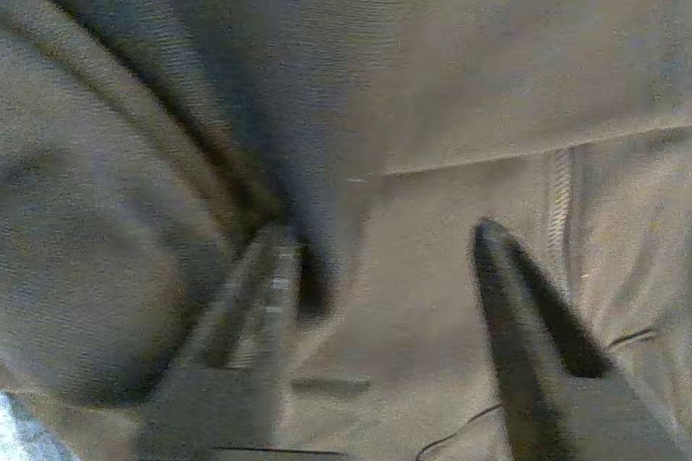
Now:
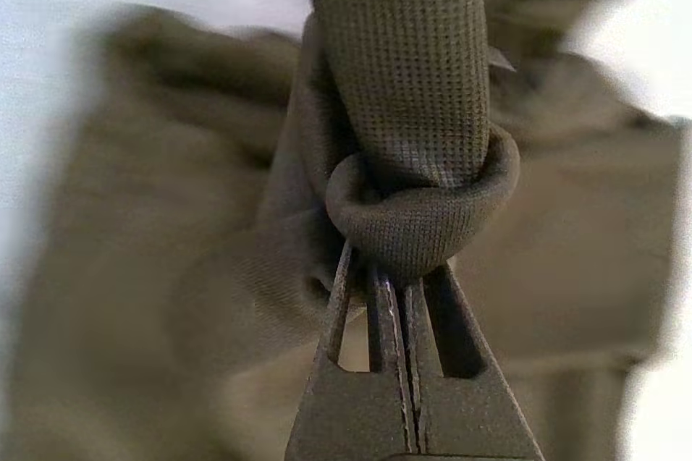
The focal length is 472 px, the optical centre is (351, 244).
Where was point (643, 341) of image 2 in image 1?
out of view
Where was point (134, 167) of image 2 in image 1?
out of view
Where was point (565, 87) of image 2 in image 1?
out of view
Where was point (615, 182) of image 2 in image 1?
out of view
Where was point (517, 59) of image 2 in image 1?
out of view
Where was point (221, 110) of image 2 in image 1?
out of view
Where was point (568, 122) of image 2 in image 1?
out of view
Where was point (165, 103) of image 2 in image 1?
out of view
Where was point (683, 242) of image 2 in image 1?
out of view
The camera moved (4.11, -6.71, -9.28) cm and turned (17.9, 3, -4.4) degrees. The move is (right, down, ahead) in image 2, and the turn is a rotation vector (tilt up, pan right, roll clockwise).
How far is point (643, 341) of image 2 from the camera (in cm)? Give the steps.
Match in image 1: out of view, so can't triangulate
Depth ≈ 38.0 cm
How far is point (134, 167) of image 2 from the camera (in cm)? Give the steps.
Match in image 1: out of view, so can't triangulate
Depth ≈ 27.0 cm
